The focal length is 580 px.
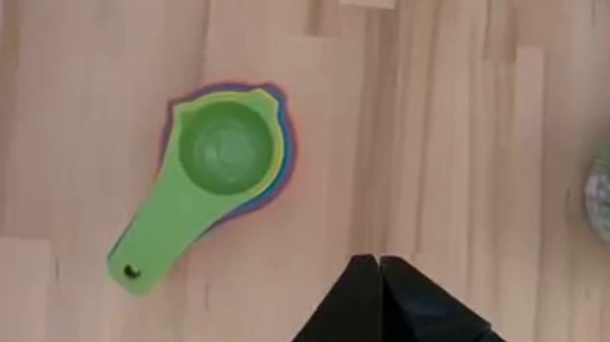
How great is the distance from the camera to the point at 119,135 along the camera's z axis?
40.2cm

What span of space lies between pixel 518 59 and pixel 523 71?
10 millimetres

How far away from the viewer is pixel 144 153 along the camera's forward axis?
0.403 m

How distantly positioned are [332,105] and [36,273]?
0.764 ft

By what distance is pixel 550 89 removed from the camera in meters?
0.435

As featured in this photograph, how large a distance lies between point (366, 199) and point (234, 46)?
14.4 cm

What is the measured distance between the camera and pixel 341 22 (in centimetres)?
42.2

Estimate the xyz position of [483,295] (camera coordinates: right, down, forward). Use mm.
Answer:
(132, 92, 419)

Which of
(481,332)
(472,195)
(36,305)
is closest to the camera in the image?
(481,332)

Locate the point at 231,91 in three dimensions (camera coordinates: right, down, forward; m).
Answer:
(-0.043, -0.048, 0.348)

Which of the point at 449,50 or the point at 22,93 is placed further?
the point at 449,50

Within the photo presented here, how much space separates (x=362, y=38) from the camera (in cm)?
42.3

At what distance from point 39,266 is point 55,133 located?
3.55 inches

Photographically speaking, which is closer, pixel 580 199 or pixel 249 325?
pixel 249 325

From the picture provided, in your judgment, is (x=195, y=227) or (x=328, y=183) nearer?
(x=195, y=227)

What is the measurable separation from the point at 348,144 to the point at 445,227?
3.71 inches

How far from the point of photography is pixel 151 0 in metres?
0.411

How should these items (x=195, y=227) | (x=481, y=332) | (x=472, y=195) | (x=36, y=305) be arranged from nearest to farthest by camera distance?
1. (x=481, y=332)
2. (x=195, y=227)
3. (x=36, y=305)
4. (x=472, y=195)

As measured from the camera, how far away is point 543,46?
0.437 m

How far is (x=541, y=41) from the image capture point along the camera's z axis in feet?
1.433

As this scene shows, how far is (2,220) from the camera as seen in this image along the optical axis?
1.283ft

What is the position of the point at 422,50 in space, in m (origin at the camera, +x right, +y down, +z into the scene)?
(0.088, -0.090, 0.427)

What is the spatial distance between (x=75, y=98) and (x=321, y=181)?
0.588ft
